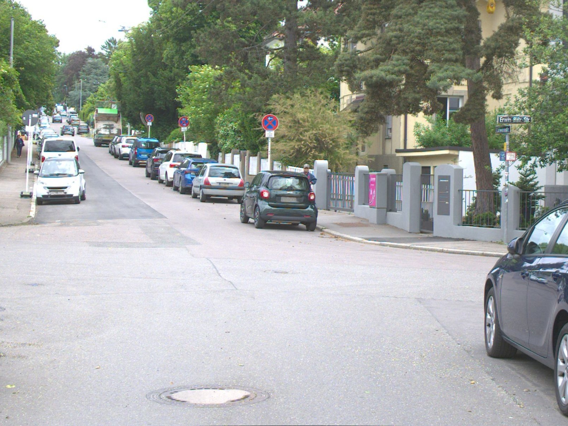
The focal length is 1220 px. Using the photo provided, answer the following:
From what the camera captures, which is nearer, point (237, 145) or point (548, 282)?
point (548, 282)

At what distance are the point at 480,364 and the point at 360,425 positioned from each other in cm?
309

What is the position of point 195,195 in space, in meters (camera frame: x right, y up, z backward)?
(-3.48, 0.68, -48.06)

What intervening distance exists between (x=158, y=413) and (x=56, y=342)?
339 cm

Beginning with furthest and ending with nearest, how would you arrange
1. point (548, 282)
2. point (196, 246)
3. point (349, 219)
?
1. point (349, 219)
2. point (196, 246)
3. point (548, 282)

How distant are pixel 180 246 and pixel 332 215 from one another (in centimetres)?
1474

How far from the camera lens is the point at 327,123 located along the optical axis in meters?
48.7

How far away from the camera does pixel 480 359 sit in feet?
35.8

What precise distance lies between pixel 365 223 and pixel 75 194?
11.7m

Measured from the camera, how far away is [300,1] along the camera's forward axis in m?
52.0

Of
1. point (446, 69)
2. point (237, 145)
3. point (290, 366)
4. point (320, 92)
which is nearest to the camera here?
point (290, 366)

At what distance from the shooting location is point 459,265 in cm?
2205

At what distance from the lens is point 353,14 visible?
192ft

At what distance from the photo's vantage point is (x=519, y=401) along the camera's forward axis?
29.2ft

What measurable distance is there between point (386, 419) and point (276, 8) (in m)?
43.1

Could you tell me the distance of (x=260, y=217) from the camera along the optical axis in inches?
1329

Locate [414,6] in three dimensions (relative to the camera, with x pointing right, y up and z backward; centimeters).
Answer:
(329, 518, -3074)

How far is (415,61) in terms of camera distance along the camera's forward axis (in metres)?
30.2

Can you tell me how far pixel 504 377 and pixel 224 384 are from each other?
238 centimetres

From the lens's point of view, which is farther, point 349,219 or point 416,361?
point 349,219

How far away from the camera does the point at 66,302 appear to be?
13998 millimetres

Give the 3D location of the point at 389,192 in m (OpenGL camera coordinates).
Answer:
(2.91, 0.56, -33.59)
